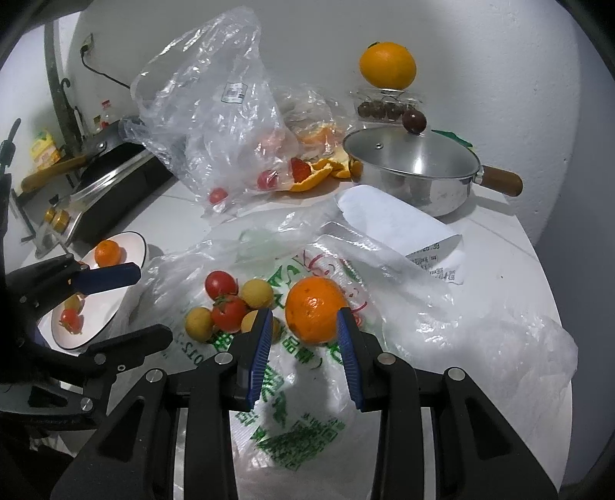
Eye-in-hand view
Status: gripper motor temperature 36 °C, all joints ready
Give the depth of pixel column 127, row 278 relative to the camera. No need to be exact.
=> 6 inches.
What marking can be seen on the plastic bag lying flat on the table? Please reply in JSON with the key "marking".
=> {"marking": "printed characters, mostly green with some red"}
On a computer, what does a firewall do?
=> Filters network traffic
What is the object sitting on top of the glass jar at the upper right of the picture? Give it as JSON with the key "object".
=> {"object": "orange"}
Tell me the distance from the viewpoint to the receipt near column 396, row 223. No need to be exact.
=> 6 inches.
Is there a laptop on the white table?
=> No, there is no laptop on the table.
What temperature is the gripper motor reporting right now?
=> The gripper motor is reporting 36 °C.
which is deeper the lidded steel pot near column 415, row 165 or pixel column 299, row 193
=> Pixel column 299, row 193.
